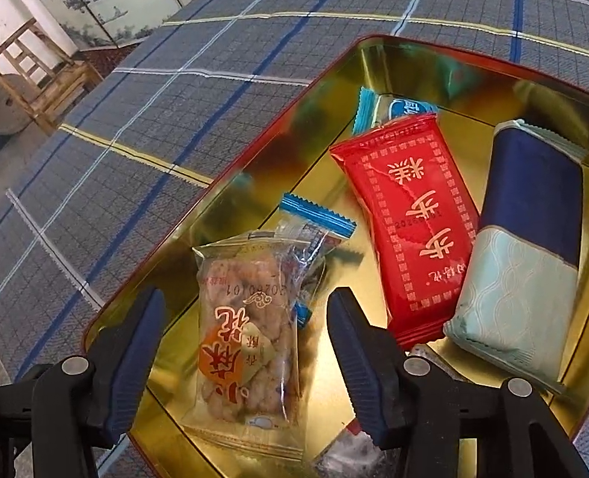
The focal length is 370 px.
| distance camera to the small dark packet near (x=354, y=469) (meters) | 0.11 |
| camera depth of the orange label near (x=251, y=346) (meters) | 0.15 |
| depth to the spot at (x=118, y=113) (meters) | 0.35 |
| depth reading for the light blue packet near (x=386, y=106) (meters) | 0.19 |
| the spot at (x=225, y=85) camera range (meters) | 0.31 |
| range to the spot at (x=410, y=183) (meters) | 0.17 |
